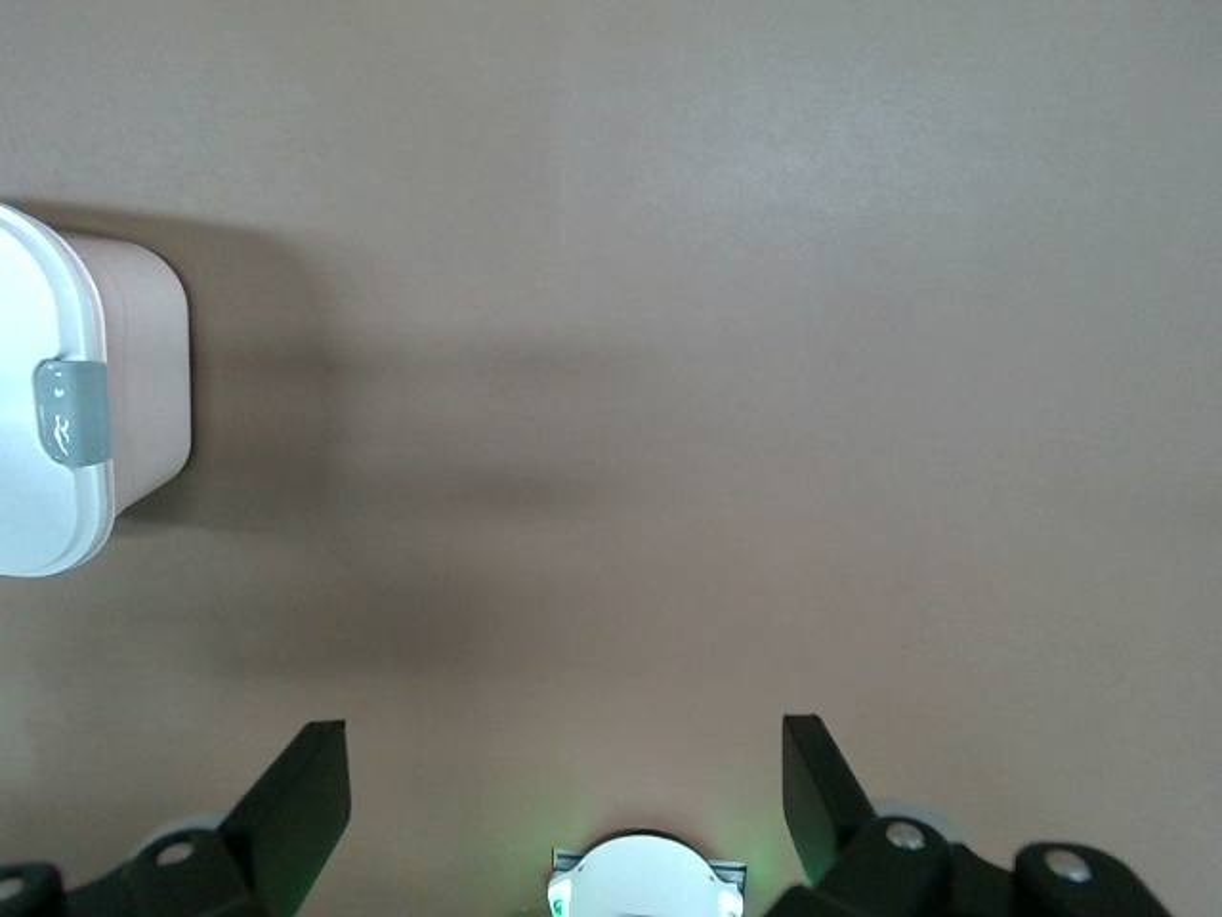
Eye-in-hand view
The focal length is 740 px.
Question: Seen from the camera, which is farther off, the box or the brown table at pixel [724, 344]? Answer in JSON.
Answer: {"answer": "brown table"}

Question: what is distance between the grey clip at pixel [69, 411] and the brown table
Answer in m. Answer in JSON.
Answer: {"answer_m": 0.434}

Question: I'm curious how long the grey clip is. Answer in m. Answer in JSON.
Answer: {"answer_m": 0.064}

